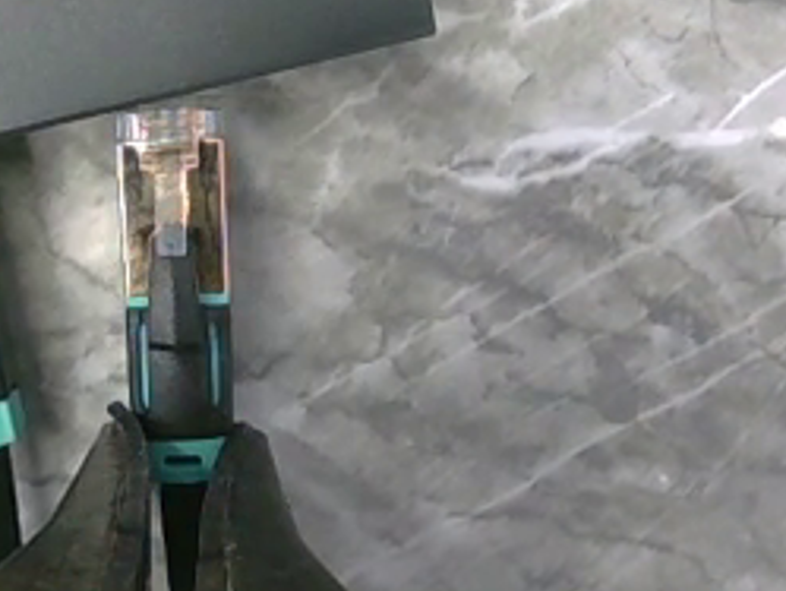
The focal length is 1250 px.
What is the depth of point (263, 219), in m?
0.150
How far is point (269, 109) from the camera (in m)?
0.147
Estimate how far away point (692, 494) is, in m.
0.158
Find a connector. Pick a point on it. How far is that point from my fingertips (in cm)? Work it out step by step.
Where the fingertips would meet: pixel (184, 458), depth ≈ 14.9 cm
Connector: pixel (165, 150), depth ≈ 13.0 cm
Ahead = object depth - fingertip depth = 13.0 - 14.9 = -1.9 cm
Right of the fingertips ≈ -0.1 cm
Down from the fingertips ≈ -3.4 cm
Distance = √(ahead² + right² + down²) = √((-1.9)² + (-0.1)² + (-3.4)²) = 3.9 cm
